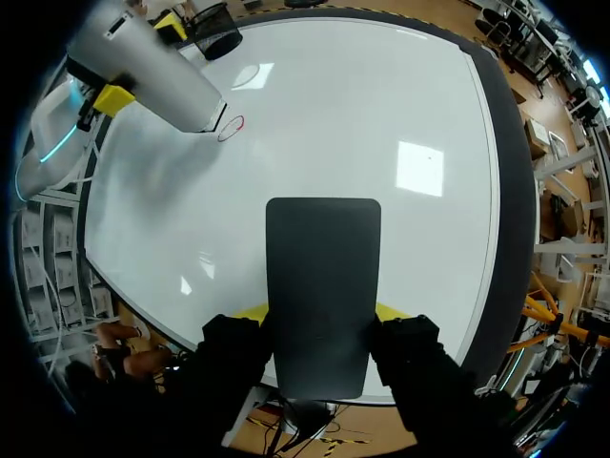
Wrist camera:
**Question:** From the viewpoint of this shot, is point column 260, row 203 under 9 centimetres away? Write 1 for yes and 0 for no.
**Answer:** 0

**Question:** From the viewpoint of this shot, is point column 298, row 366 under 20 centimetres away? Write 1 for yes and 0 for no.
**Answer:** 1

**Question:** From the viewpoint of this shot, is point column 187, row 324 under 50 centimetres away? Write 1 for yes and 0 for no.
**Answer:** 1

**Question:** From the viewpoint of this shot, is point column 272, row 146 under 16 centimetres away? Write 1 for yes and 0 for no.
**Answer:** 0

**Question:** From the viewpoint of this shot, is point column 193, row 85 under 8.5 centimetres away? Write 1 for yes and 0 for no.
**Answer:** 0

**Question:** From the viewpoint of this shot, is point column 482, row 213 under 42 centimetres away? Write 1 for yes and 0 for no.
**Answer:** 1

